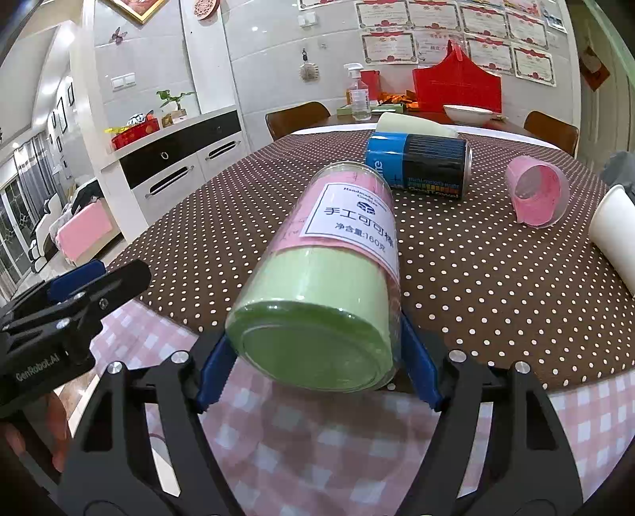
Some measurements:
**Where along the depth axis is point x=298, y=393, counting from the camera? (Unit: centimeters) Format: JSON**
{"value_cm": 10.6}

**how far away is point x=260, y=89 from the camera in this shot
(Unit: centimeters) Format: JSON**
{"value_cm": 126.1}

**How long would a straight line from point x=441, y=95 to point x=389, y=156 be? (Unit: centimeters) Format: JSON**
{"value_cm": 93.8}

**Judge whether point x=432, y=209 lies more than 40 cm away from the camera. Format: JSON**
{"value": false}

